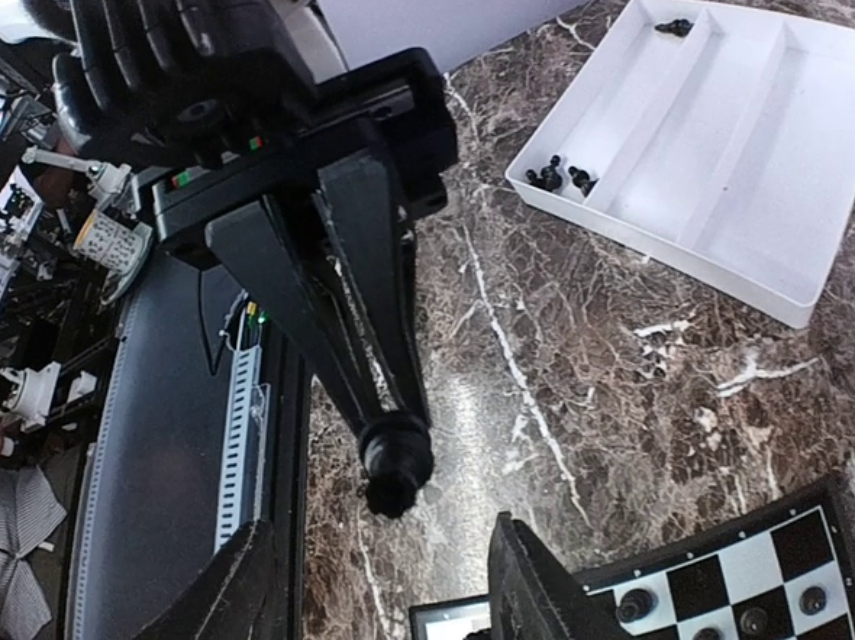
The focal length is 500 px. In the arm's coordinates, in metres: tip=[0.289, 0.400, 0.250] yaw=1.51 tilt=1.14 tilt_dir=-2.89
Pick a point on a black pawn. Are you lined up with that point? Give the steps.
Black pawn: at (636, 603)
Where the gripper would land if lowered straight down: (599, 558)
Offset right in the image ≈ 0.023 m
Offset up in the image ≈ -0.032 m
Image right, in the arm's axes = (cos(yaw), sin(yaw)) = (cos(1.51), sin(1.51)) = (0.061, 0.998)
Image up, in the arm's axes = (-sin(yaw), cos(yaw)) = (-0.998, 0.061)
Move = offset right × image right + offset up × image up = 0.023 × (0.061, 0.998) + (-0.032) × (-0.998, 0.061) = (0.033, 0.021) m
Target = tip + move = (0.289, 0.400) + (0.033, 0.021) = (0.322, 0.421) m
Distance to move = √(0.033² + 0.021²) = 0.039 m
Lined up (within 0.02 m)? 0.039 ≥ 0.02, so no
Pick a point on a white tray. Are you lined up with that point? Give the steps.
White tray: at (718, 139)
Where the gripper would land if lowered straight down: (599, 558)
Offset right in the image ≈ 0.173 m
Offset up in the image ≈ 0.273 m
Image right, in the arm's axes = (cos(yaw), sin(yaw)) = (cos(1.51), sin(1.51)) = (0.061, 0.998)
Image up, in the arm's axes = (-sin(yaw), cos(yaw)) = (-0.998, 0.061)
Move = offset right × image right + offset up × image up = 0.173 × (0.061, 0.998) + 0.273 × (-0.998, 0.061) = (-0.262, 0.189) m
Target = tip + move = (0.289, 0.400) + (-0.262, 0.189) = (0.027, 0.589) m
Distance to move = √((-0.262)² + 0.189²) = 0.323 m
Lined up (within 0.02 m)? 0.323 ≥ 0.02, so no
